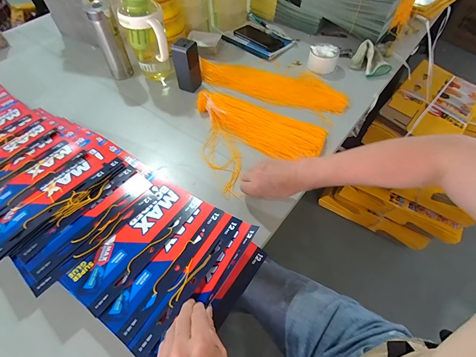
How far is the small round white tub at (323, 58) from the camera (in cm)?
77.2
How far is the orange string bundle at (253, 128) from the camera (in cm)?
66.6
